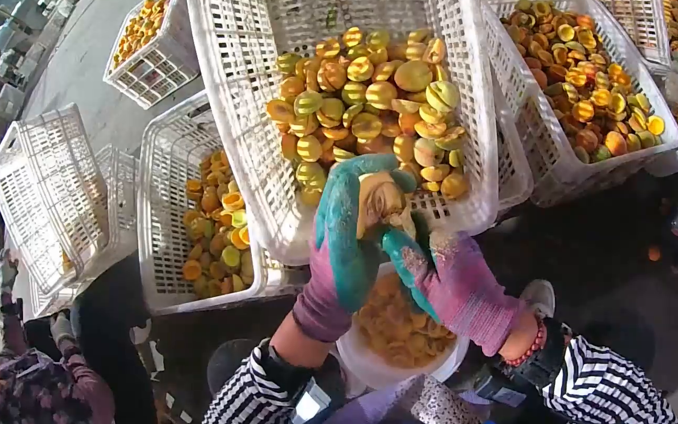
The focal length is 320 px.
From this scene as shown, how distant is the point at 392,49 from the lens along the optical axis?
0.555m

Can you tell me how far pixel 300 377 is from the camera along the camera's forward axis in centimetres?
28.5

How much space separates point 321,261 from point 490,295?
13.8cm

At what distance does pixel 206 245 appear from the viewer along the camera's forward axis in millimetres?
846

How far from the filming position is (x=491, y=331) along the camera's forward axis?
22.2 centimetres

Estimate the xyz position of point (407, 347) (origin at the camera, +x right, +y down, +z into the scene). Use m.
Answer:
(0.142, 0.291, 0.639)

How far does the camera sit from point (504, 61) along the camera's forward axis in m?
0.634

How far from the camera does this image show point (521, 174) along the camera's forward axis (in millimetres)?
499

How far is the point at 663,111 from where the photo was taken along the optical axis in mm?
434

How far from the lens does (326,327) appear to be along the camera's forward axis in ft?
0.894

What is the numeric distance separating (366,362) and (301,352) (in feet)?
1.271

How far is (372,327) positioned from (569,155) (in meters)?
0.542

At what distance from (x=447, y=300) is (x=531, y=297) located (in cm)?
55.9

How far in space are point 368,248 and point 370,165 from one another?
7.0cm

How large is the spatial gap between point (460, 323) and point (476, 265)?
0.164 feet

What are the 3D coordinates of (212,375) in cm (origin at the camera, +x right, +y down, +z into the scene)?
(-18.1, 21.3, 37.3)

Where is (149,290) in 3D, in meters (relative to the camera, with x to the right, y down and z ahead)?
(-0.473, 0.176, 0.675)

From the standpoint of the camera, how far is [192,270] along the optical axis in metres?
0.840
